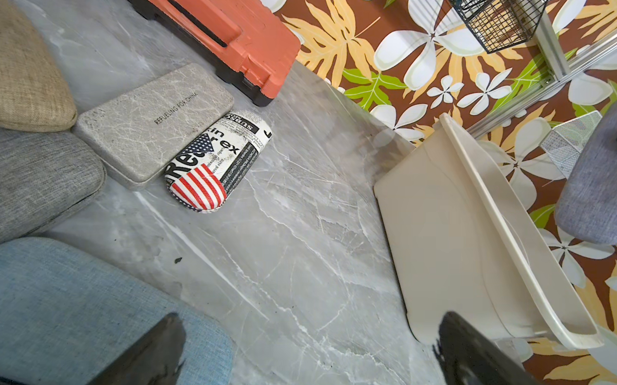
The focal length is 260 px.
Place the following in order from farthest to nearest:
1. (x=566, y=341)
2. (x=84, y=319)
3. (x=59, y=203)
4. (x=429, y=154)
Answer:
1. (x=429, y=154)
2. (x=566, y=341)
3. (x=59, y=203)
4. (x=84, y=319)

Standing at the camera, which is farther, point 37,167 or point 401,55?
point 401,55

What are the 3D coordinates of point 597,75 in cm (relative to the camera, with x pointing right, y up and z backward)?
(73.6, 28.1, -64.7)

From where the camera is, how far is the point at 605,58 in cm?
64.0

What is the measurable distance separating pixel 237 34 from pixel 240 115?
0.427 ft

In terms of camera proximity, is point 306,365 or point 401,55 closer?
point 306,365

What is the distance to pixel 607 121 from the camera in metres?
0.274

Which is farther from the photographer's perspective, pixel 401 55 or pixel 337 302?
pixel 401 55

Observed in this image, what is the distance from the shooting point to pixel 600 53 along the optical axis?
2.094 ft

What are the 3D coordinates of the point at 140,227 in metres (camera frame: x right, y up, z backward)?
(-0.143, -0.028, -0.225)

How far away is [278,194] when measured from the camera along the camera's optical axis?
1.136ft

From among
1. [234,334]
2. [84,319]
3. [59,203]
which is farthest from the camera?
[234,334]

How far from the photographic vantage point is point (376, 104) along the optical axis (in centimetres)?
74.0

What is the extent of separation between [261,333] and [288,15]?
1.829ft

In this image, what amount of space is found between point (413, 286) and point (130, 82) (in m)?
0.438

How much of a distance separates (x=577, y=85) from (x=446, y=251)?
703 millimetres

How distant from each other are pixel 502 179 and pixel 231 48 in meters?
0.534

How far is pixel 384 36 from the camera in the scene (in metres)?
0.590

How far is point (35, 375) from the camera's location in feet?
0.442

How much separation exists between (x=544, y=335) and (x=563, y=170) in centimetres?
47.3

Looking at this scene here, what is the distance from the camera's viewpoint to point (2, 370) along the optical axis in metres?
0.130

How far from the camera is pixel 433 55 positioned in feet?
2.089

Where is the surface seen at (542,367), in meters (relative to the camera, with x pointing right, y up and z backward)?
(0.524, -0.365, -0.594)
